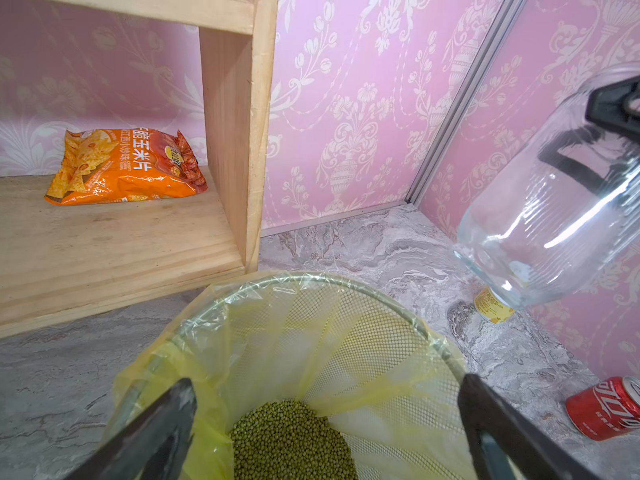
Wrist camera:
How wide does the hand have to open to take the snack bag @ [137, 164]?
Approx. 3.4 in
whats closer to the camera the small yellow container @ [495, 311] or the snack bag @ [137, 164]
The snack bag
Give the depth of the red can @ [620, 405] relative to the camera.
Approx. 16.6 in
